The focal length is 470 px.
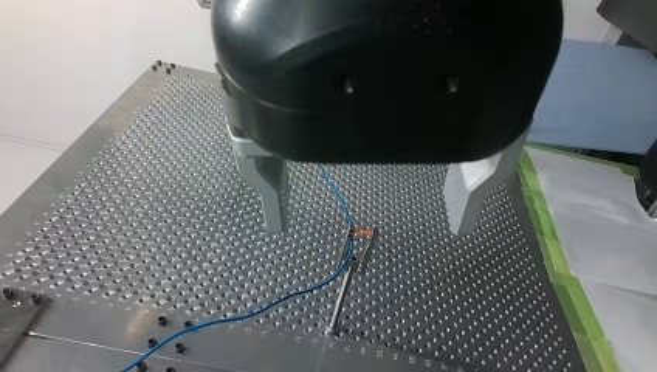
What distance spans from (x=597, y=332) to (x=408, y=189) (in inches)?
14.38

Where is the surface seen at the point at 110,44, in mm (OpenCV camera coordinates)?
(-712, -500, 1510)

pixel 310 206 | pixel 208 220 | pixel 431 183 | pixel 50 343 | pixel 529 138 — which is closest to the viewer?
pixel 50 343

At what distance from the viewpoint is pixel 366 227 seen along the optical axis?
2.429 feet

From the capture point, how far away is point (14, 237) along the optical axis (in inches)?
23.43

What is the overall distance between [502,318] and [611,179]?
597 mm

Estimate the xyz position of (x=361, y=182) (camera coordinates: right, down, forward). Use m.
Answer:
(0.050, -0.033, 0.844)

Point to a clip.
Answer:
(363, 233)

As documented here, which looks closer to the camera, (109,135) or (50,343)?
(50,343)

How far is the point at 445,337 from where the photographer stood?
60.5 cm

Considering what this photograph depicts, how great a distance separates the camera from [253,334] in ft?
1.816

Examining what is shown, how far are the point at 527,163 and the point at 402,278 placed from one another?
1.689ft

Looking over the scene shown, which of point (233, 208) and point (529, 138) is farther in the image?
point (529, 138)

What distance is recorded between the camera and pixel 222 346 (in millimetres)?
533

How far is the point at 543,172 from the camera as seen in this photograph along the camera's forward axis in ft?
3.317

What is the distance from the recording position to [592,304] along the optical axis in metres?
0.708

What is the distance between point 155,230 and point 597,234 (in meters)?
0.761

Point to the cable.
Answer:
(337, 192)

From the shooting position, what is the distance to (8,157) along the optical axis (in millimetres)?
1720
